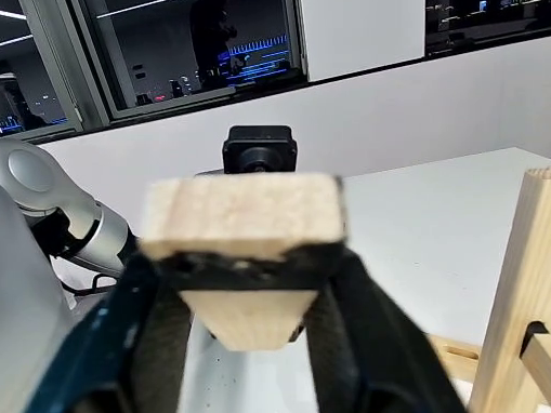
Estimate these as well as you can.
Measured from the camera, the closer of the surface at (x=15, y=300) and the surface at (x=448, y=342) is the surface at (x=15, y=300).
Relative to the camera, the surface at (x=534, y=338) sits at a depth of 19.4 cm.
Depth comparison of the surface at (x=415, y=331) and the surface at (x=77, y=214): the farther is the surface at (x=77, y=214).
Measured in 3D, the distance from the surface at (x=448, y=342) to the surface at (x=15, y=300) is 38.7 cm.
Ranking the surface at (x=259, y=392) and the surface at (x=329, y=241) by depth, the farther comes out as the surface at (x=259, y=392).
